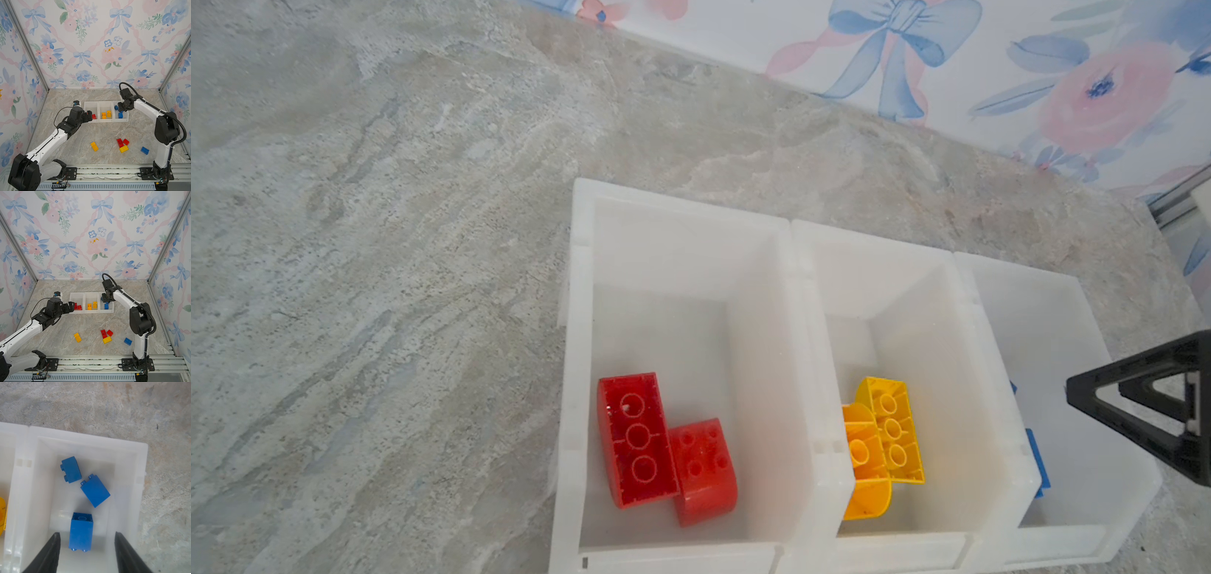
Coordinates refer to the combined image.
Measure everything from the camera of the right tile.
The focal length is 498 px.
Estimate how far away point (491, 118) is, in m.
0.339
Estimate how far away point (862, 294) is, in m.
0.345
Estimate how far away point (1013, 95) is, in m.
0.530
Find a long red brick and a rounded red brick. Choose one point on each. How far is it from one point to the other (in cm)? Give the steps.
Long red brick: pixel (637, 441), depth ≈ 26.7 cm
Rounded red brick: pixel (703, 473), depth ≈ 26.6 cm
Difference in the image plane ≈ 3.8 cm
Depth difference = 26.7 - 26.6 = 0.1 cm
Total distance = √(difference in the image plane² + depth difference²) = √(3.8² + 0.1²) = 3.8 cm
